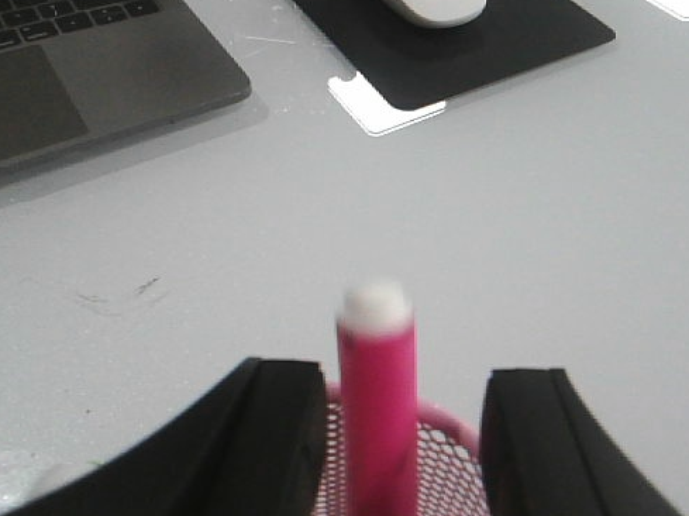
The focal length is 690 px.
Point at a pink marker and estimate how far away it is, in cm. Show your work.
Position in the image: (375, 329)
Endpoints: (346, 452), (416, 450)
Size in the image = √((416 − 346)² + (452 − 450)²) = 70 px
Real size ≈ 1.2 cm
Distance from the camera = focal length × real size ÷ size in the image = 690 × 1.2 ÷ 70 = 11.8 cm
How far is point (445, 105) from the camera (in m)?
0.38
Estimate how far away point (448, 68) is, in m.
0.40
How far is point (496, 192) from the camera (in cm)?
33.9
